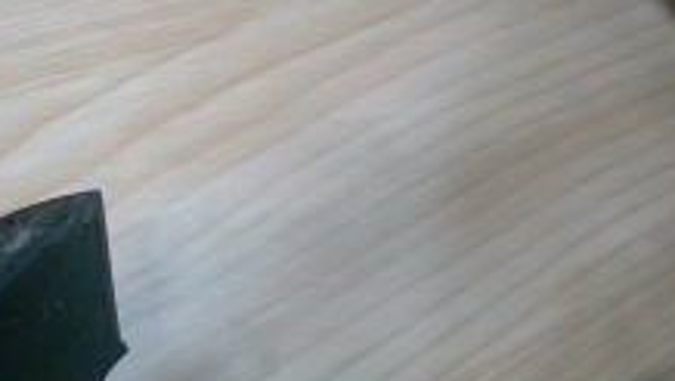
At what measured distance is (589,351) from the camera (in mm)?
116

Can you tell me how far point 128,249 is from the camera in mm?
122

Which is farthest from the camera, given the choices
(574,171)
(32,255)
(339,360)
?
(574,171)

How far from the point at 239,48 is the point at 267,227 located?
0.143 feet

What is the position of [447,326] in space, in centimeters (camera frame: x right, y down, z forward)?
(1.9, 2.4, 11.7)

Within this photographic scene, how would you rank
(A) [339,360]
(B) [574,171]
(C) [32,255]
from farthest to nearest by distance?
1. (B) [574,171]
2. (A) [339,360]
3. (C) [32,255]

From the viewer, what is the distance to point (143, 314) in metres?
0.116

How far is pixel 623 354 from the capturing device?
11.6cm

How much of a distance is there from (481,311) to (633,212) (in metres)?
0.039

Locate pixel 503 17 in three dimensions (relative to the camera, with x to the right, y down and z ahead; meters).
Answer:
(0.038, -0.040, 0.153)

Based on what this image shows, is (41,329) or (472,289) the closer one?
(41,329)

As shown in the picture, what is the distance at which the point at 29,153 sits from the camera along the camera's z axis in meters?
0.130

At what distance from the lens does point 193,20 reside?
0.488 ft

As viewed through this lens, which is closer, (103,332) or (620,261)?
(103,332)

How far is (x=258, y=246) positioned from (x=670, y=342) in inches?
3.01

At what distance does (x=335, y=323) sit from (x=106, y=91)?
6.7 cm

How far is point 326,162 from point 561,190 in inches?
1.85

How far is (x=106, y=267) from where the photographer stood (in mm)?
85

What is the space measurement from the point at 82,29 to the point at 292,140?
53 mm

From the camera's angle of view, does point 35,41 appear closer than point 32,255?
No

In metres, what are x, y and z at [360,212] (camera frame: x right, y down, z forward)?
(0.005, 0.004, 0.127)

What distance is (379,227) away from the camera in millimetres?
126

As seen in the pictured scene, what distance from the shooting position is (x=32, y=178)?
5.04 inches
